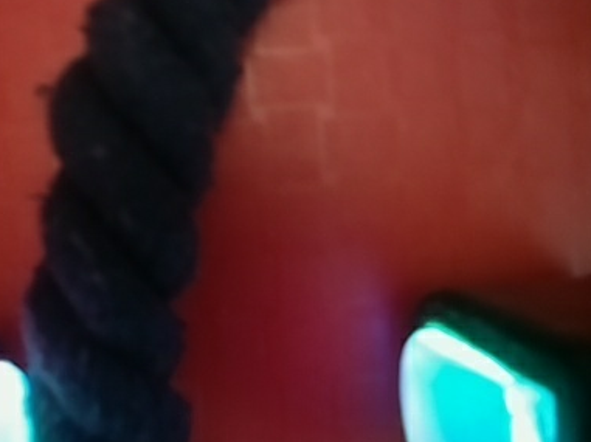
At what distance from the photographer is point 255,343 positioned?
0.215 feet

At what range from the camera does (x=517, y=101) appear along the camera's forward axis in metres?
0.067

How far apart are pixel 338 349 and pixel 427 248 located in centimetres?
1.7

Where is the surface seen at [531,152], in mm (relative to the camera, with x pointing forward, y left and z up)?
(68, -30, 9)

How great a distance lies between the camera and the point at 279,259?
2.55 inches

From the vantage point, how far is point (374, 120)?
0.064m

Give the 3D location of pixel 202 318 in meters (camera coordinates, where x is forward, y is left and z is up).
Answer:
(0.064, 0.012, -0.012)

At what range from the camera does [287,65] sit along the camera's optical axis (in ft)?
0.204

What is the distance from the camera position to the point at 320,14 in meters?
0.062

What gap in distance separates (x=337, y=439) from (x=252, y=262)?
0.085 ft

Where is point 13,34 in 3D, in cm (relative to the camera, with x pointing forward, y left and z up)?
(5.7, 3.4, 2.3)

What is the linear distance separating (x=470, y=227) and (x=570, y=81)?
0.023 meters

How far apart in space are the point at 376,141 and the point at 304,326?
0.081 ft

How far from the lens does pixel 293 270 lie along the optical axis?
0.065 metres

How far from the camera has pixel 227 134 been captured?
62 millimetres

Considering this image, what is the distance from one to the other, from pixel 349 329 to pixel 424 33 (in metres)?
0.038

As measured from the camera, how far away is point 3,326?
6.1cm

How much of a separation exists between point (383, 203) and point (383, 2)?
0.98 inches
